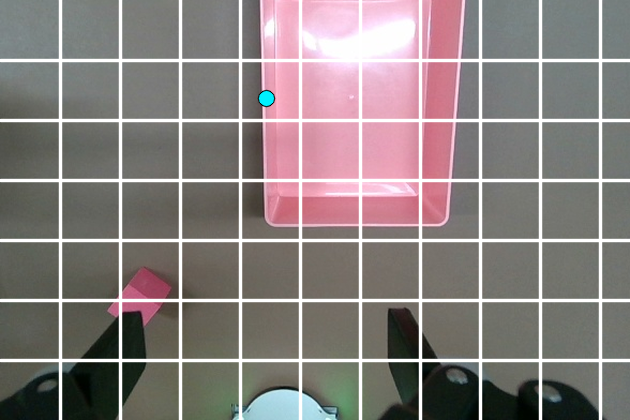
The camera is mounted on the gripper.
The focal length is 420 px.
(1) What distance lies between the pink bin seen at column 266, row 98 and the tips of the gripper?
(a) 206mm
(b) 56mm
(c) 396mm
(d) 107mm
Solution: (c)
